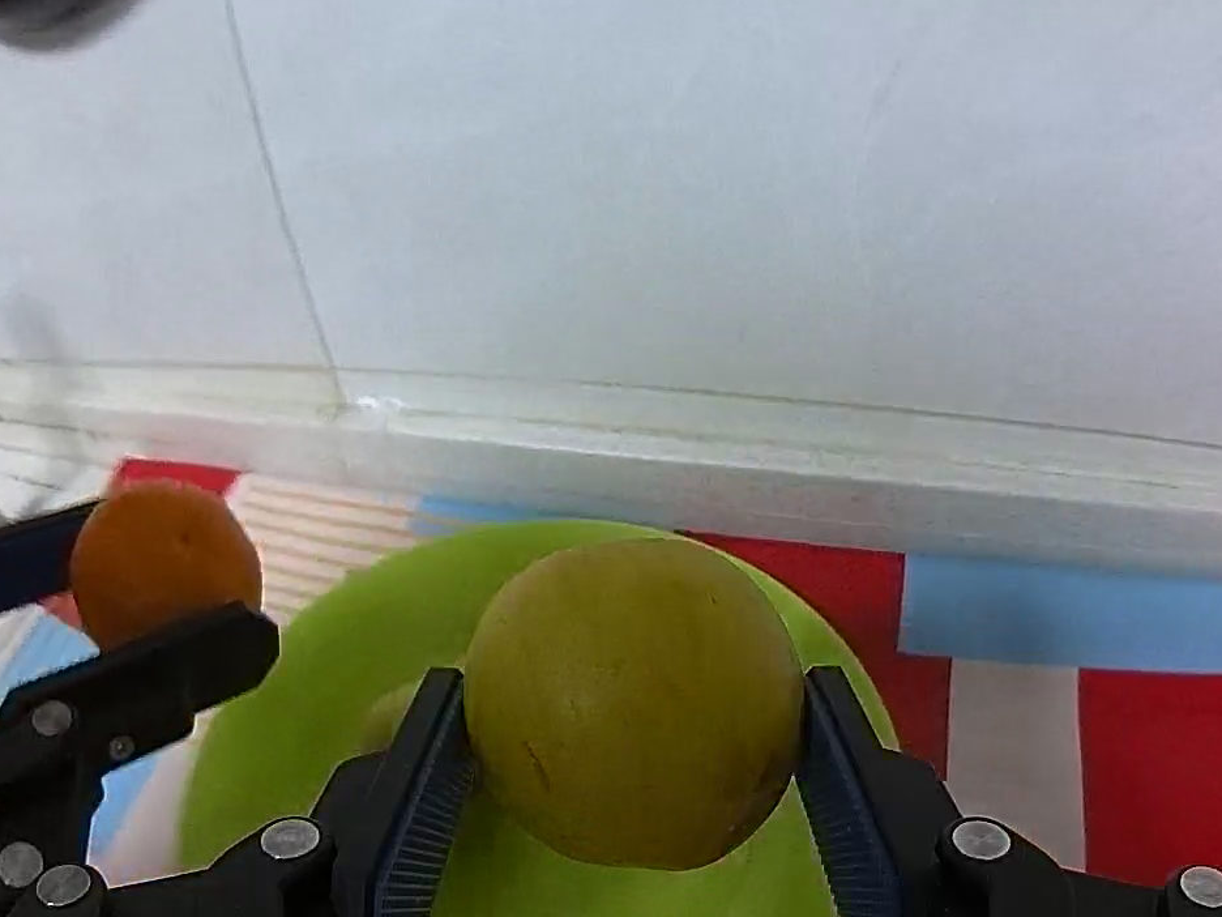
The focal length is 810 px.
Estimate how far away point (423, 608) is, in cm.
27.4
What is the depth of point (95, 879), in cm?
6.2
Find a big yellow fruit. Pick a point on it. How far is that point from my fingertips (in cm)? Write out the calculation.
Where the fingertips would meet: at (639, 688), depth ≈ 12.9 cm
Big yellow fruit: at (632, 679), depth ≈ 9.4 cm
Forward = object depth - fingertip depth = 9.4 - 12.9 = -3.5 cm
Right of the fingertips ≈ -0.1 cm
Down from the fingertips ≈ -1.1 cm
Distance = √(forward² + right² + down²) = √((-3.5)² + (-0.1)² + (-1.1)²) = 3.7 cm
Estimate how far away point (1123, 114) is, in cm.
17.8
